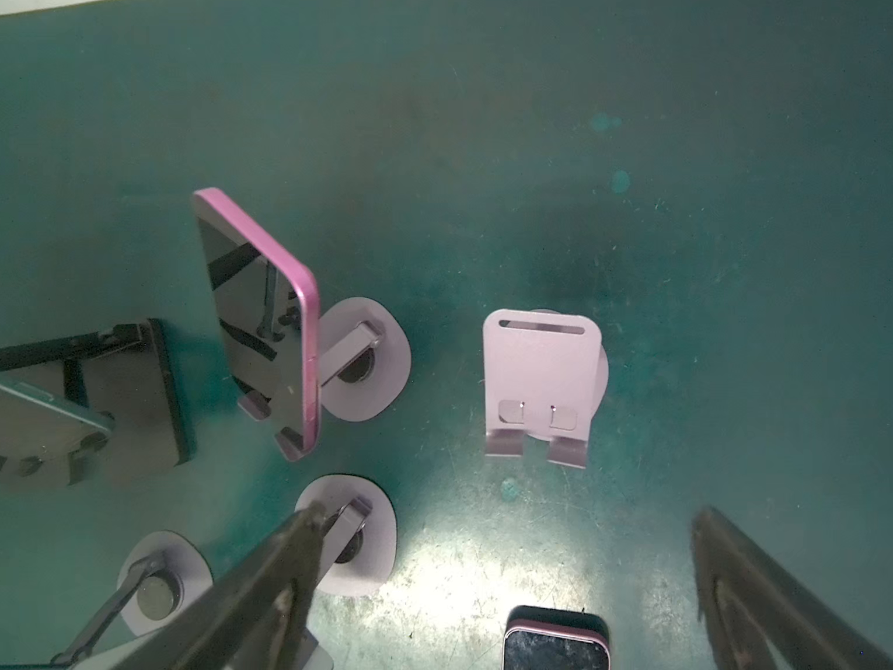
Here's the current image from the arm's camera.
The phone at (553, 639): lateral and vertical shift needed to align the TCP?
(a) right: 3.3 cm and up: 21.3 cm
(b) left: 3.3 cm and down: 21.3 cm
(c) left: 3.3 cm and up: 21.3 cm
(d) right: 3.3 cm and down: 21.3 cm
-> d
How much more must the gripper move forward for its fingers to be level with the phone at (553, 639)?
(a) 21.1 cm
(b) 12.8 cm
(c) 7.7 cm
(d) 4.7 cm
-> c
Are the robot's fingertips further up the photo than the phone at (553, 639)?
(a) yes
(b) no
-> a
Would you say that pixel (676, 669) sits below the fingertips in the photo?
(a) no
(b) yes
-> b
